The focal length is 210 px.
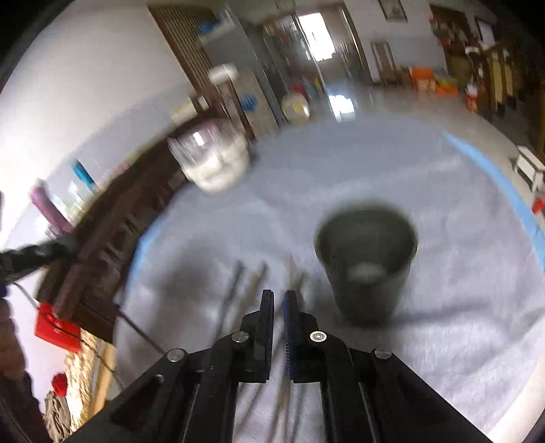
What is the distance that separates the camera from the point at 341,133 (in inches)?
19.35

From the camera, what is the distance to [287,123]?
2.591 meters

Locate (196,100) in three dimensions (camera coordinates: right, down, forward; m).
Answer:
(-0.623, -1.110, 1.300)

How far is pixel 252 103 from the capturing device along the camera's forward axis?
1.850 meters

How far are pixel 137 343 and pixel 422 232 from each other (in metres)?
0.476

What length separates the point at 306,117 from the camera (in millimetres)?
2230

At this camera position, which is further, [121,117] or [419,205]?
[121,117]

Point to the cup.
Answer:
(366, 262)

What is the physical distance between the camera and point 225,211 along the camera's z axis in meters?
0.430

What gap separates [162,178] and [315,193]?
503 millimetres

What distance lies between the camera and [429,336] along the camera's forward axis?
0.149 m

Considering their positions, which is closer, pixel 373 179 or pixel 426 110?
pixel 373 179

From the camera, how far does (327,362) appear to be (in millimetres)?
65

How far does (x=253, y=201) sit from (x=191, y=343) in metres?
0.285

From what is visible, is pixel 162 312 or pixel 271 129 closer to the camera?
pixel 162 312

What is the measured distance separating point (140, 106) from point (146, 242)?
165.6cm

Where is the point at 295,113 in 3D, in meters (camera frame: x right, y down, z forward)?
(0.242, -1.503, 2.164)

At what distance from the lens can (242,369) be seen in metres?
0.066
